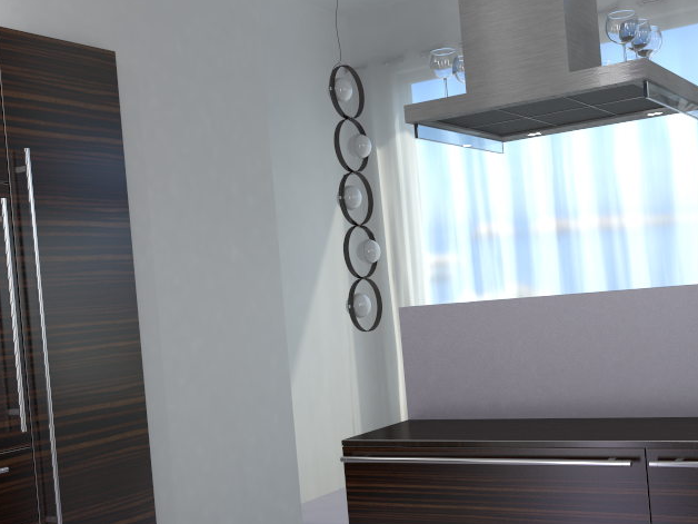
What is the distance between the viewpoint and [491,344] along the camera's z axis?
3.68m

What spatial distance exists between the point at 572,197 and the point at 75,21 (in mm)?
3585

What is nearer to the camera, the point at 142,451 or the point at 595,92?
the point at 595,92

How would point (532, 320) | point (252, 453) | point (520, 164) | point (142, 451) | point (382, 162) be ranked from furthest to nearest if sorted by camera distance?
point (382, 162), point (520, 164), point (252, 453), point (142, 451), point (532, 320)

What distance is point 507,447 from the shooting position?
3.14 metres

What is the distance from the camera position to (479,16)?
3.76 metres

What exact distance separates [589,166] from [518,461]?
3778mm

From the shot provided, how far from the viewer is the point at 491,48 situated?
373 cm

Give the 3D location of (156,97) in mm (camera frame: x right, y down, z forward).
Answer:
(-882, -753, 4614)

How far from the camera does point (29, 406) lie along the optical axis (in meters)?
3.80

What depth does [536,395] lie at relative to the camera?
3581mm

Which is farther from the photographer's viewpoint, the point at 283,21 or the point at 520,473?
the point at 283,21

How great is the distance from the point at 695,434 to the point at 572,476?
1.29 feet

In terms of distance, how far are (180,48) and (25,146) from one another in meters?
1.14

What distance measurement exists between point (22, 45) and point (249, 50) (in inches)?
59.0

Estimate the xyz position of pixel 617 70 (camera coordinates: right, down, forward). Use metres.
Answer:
(0.95, -0.68, 3.46)

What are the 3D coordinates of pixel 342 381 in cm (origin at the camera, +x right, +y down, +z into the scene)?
(-4, 87, 715)

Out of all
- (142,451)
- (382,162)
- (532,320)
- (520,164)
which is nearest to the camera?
(532,320)

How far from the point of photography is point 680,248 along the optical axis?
619 cm

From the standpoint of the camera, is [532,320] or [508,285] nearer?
[532,320]

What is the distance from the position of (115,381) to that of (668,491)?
2332mm

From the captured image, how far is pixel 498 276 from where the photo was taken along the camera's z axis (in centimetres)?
690

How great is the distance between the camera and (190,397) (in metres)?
4.61
